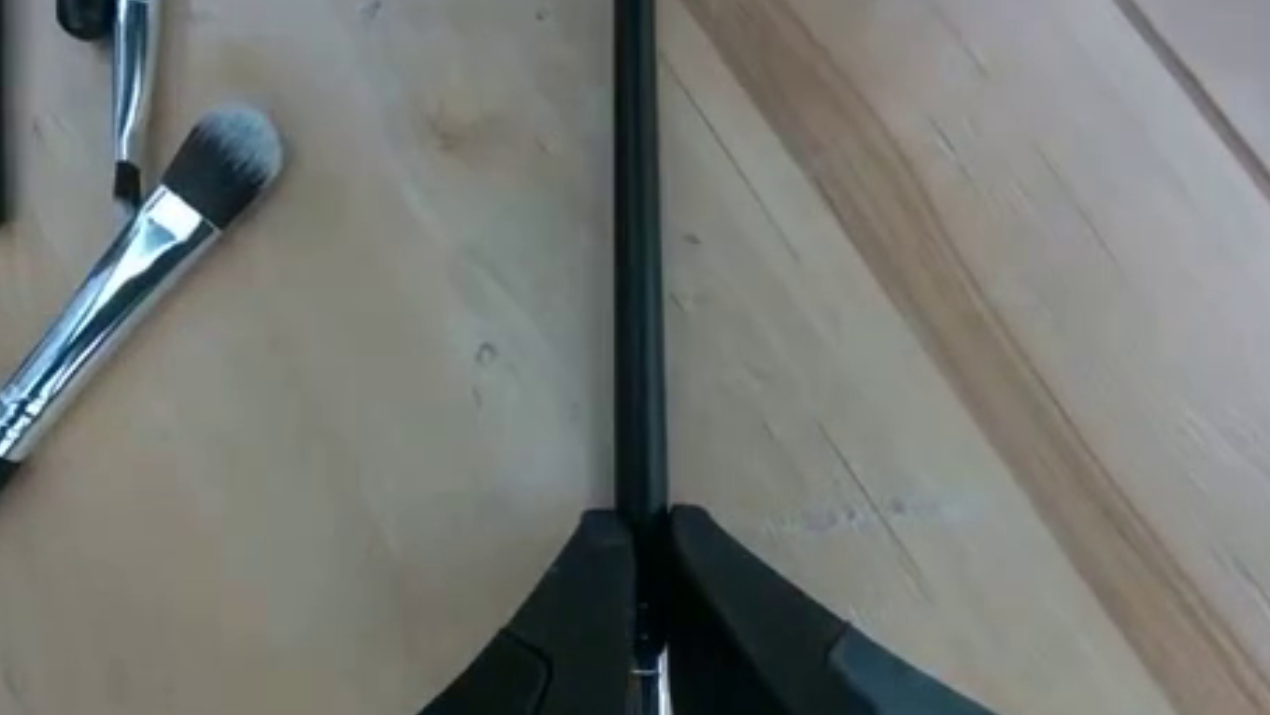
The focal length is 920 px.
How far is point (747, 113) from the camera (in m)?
0.092
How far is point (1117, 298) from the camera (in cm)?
9.1
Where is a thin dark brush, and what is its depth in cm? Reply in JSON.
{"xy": [228, 161], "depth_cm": 9.2}
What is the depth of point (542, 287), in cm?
9.0
